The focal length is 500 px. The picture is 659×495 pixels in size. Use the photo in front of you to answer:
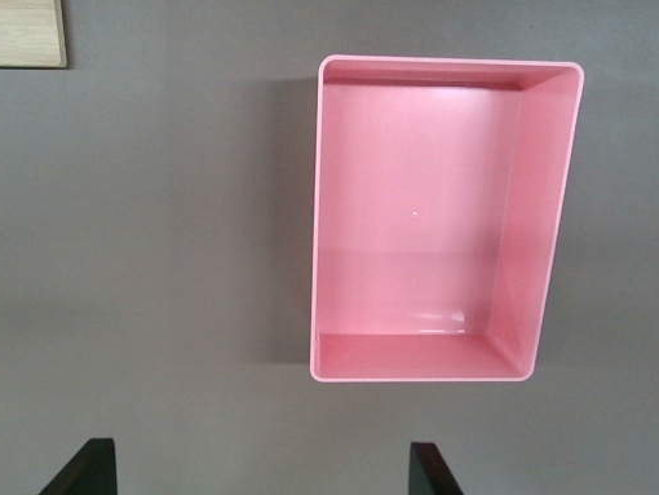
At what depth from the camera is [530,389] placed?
664 mm

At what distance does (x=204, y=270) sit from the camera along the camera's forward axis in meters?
0.58

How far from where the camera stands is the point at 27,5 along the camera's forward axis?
488mm

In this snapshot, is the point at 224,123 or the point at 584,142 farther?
the point at 584,142

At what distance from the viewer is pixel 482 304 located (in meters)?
0.63

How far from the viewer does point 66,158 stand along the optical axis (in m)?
0.54

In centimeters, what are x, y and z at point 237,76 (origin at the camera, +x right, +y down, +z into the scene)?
(-9.9, -18.1, 53.5)

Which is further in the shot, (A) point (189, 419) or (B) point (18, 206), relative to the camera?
(A) point (189, 419)

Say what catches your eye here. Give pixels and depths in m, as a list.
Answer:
- bin (549, 216): 0.513 m

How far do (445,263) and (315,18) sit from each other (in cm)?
30.9

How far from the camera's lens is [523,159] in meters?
0.56

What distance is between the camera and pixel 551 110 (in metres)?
0.52

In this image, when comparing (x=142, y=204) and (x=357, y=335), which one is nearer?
(x=142, y=204)

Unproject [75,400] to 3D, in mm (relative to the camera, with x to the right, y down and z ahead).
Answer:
(-324, 195, 610)

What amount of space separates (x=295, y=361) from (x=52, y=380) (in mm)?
308

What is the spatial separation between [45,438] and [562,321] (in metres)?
0.68

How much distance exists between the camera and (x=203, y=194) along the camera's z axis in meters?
0.56

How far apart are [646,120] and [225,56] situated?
0.47m
